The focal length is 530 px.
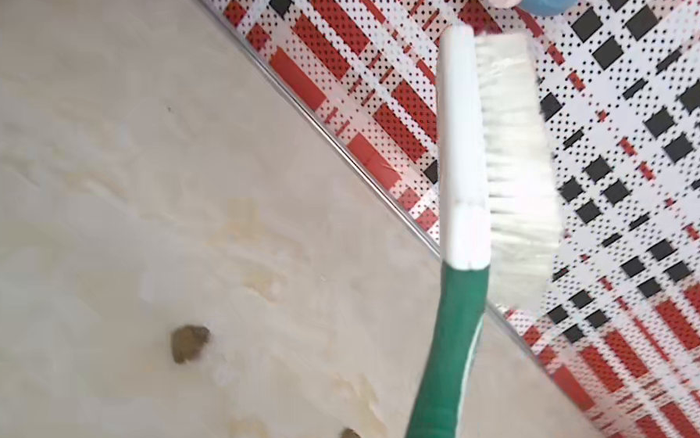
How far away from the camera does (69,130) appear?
0.369m

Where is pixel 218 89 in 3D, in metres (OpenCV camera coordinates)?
(-0.110, -0.099, 0.493)

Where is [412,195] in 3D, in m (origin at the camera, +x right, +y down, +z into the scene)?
(0.078, -0.021, 0.624)

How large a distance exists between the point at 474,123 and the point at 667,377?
1.941 ft

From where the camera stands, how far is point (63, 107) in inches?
14.80

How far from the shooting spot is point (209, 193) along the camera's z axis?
1.348 feet

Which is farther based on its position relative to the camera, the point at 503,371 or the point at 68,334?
the point at 503,371

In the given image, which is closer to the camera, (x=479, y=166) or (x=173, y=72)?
(x=479, y=166)

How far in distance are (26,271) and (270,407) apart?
0.150 meters

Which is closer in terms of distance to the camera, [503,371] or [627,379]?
[503,371]

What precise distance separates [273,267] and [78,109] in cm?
15.7

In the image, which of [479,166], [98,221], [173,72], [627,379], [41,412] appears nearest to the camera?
[479,166]

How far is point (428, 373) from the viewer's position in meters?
0.101

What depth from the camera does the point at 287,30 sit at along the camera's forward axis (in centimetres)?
60.0

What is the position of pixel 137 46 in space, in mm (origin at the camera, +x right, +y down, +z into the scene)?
(-163, -121, 460)

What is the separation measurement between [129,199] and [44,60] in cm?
10.6

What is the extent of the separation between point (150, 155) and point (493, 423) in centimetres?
35.5

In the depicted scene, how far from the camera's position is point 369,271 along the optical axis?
47.8cm

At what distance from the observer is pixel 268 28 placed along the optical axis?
608 mm

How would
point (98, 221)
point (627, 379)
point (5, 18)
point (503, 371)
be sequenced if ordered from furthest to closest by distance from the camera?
point (627, 379) → point (503, 371) → point (5, 18) → point (98, 221)

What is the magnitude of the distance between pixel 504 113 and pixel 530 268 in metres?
0.042

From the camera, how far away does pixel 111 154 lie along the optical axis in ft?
1.239

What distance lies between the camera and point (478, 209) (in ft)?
0.389
